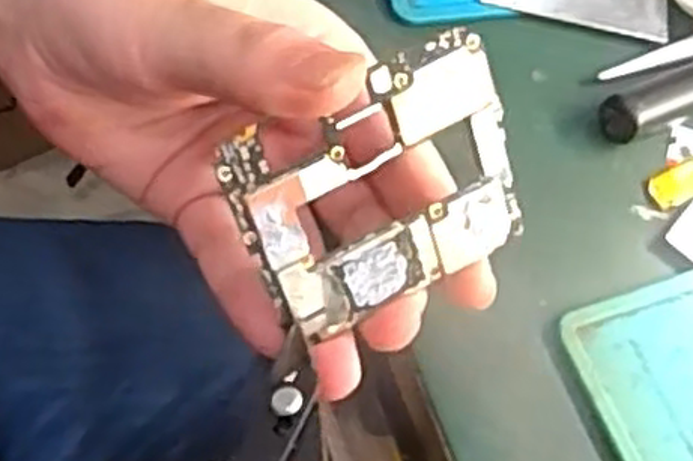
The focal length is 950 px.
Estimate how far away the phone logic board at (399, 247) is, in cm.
22.2
